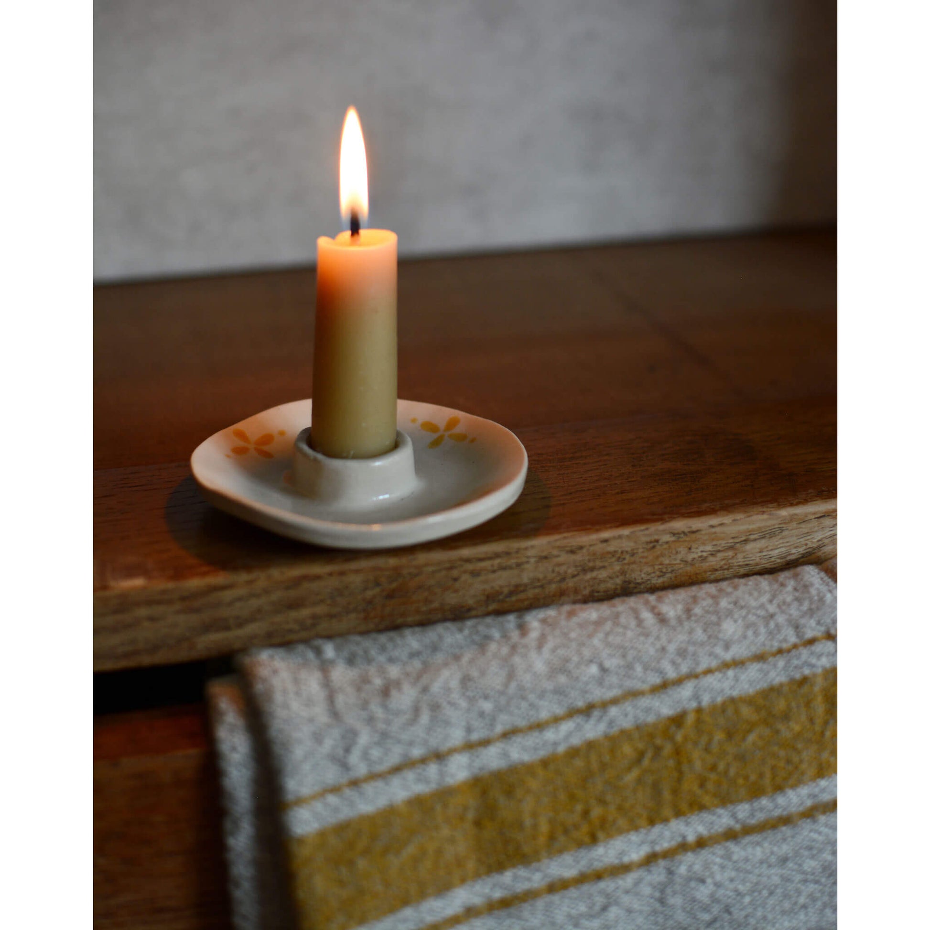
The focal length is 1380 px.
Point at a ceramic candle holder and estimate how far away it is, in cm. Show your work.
Location: (363, 489)
Edge pixels: (193, 475), (525, 478)
Apparent size = sqrt((525 - 193)**2 + (478 - 475)**2) = 332 px
True size ~ 9.5 cm
Distance from the camera = focal length * true size / apparent size = 1380 * 9.5 / 332 = 39.5 cm
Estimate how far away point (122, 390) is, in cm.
52.7
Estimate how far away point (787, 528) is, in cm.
42.2
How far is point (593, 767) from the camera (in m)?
0.383
